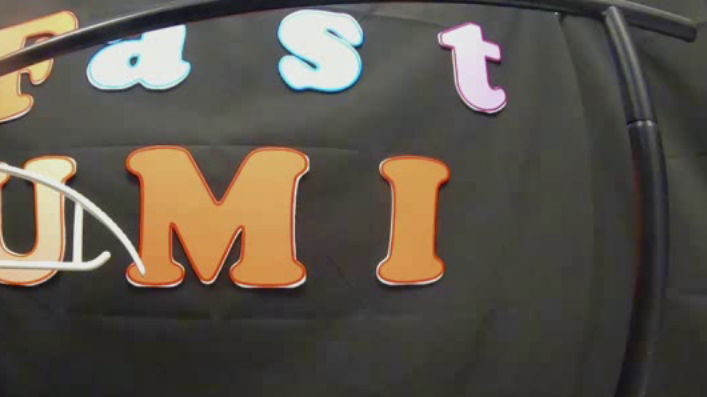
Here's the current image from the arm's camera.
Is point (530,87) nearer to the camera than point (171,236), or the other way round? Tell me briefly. I'd say point (171,236).
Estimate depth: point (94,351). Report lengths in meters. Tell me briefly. Its depth is about 0.730 metres.
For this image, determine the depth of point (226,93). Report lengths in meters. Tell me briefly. It's 0.857 metres away.
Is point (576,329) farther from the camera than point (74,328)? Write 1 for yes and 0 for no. 1
